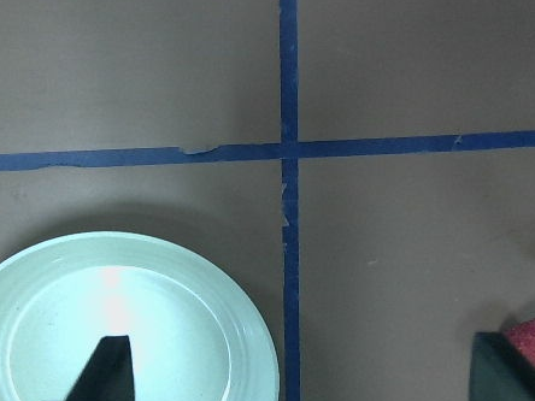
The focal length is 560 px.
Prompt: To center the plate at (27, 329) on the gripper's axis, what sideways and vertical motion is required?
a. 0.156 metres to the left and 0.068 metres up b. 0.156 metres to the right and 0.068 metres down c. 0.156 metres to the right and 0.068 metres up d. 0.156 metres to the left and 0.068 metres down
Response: d.

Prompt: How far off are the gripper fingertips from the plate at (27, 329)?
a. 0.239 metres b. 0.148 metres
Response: a.

